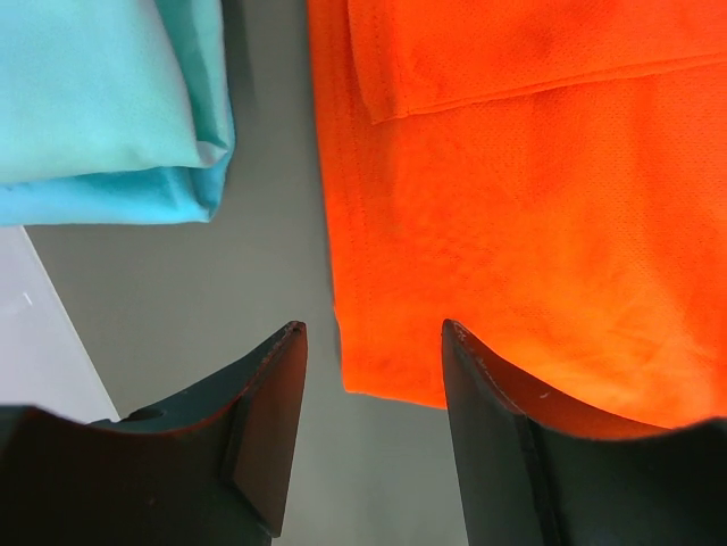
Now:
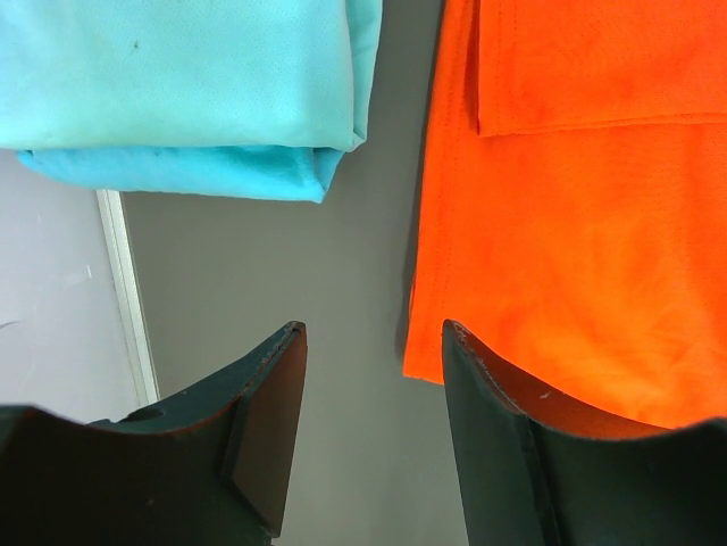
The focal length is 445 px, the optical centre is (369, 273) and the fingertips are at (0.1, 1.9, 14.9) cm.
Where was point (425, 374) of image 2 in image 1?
[368, 389]
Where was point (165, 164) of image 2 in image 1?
[23, 198]
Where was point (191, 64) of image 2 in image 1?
out of view
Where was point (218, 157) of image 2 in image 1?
[78, 186]
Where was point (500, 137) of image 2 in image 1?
[399, 120]
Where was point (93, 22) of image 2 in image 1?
out of view
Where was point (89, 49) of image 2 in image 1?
out of view
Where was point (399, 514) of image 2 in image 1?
[376, 517]
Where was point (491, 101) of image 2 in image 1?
[376, 79]
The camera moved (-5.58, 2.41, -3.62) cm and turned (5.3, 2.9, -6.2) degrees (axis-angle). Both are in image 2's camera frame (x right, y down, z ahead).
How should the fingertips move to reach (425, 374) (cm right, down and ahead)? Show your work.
Match in image 1: (368, 389)
Lens distortion: small
With the camera's turn undone = (368, 389) rotated by (-5.3, -2.9, 6.2) degrees = (330, 432)
Parallax in x = 330 - 425 = -95 px
Pixels from centre = 330 - 369 = -39 px
Depth = (focal length · move right - pixels from centre · move ahead) / parallax = (445 · (-5.58) - (-39) · (-3.62)) / (-95) = (-2483.1 - 141.18) / (-95) = -2624.28 / (-95) = 27.6 cm
Right of the camera = (x - centre x) · depth / focal length = (425 - 369) · 27.6 / 445 = 3.5 cm
Down from the camera = (y - centre y) · depth / focal length = (374 - 273) · 27.6 / 445 = 6.3 cm
From the fingertips = (right, down, depth) - fingertips = (3.5, 6.3, 27.6) - (0.1, 1.9, 14.9) = (3.4, 4.4, 12.7) cm
Between the fingers? no
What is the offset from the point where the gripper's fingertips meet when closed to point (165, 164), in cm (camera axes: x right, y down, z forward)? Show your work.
Match in image 1: (23, 198)
Lens distortion: small
With the camera's turn undone = (23, 198) rotated by (-5.3, -2.9, 6.2) degrees = (0, 199)
Parallax in x = 0 - 165 = -165 px
Pixels from centre = 0 - 369 = -369 px
Depth = (focal length · move right - pixels from centre · move ahead) / parallax = (445 · (-5.58) - (-369) · (-3.62)) / (-165) = (-2483.1 - 1335.78) / (-165) = -3818.88 / (-165) = 23.1 cm
Right of the camera = (x - centre x) · depth / focal length = (165 - 369) · 23.1 / 445 = -10.6 cm
Down from the camera = (y - centre y) · depth / focal length = (164 - 273) · 23.1 / 445 = -5.7 cm
From the fingertips = (right, down, depth) - fingertips = (-10.6, -5.7, 23.1) - (0.1, 1.9, 14.9) = (-10.7, -7.6, 8.2) cm
Between the fingers? no
